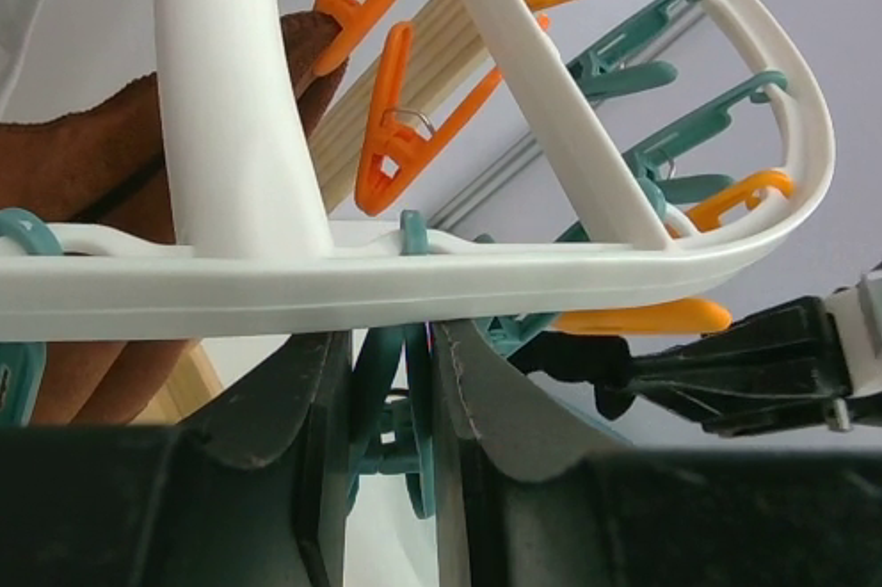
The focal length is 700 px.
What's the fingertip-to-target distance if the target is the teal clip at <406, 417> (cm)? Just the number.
2.7
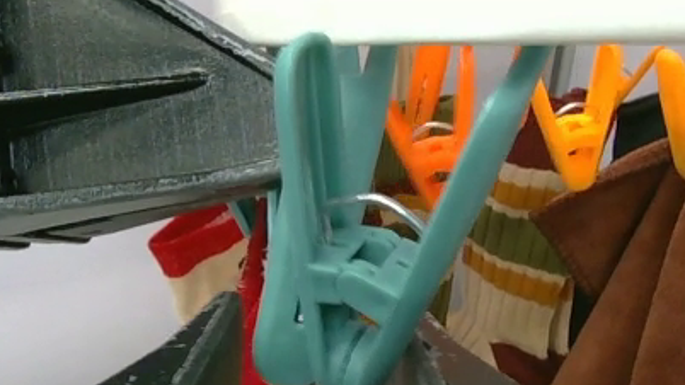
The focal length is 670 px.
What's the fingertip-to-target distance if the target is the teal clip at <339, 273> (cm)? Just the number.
3.8
